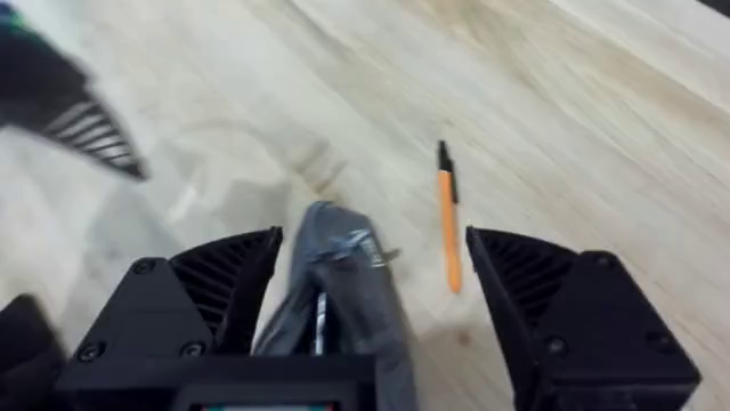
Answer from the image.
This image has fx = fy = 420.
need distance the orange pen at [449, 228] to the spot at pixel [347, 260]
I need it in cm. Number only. 11
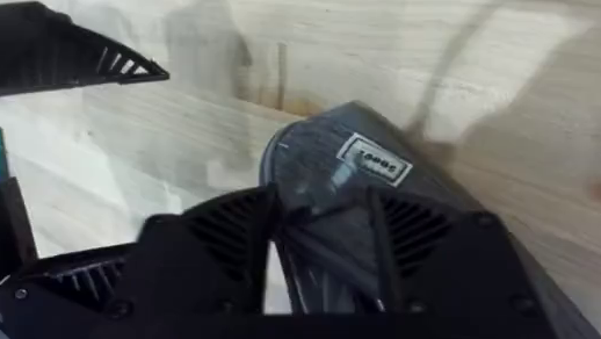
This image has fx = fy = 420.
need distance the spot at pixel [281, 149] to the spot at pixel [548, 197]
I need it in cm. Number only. 15
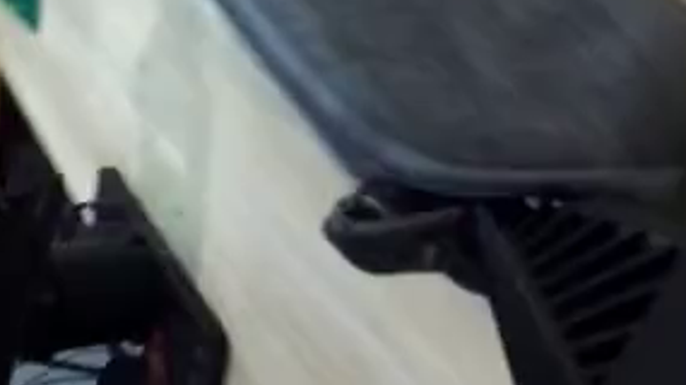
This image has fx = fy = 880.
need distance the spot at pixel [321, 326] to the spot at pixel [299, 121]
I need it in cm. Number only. 9
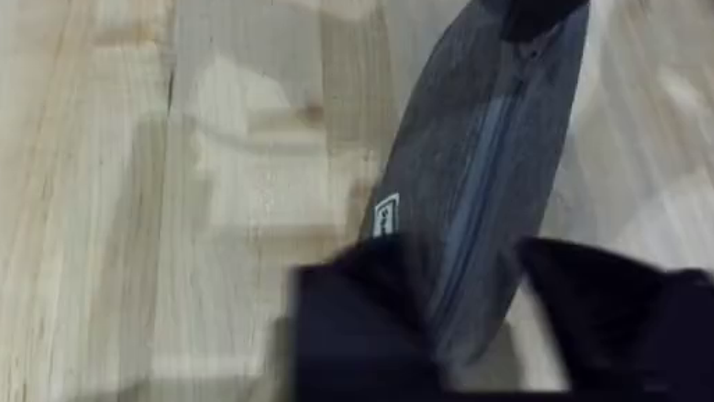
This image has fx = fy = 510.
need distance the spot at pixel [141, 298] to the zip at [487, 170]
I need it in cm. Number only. 18
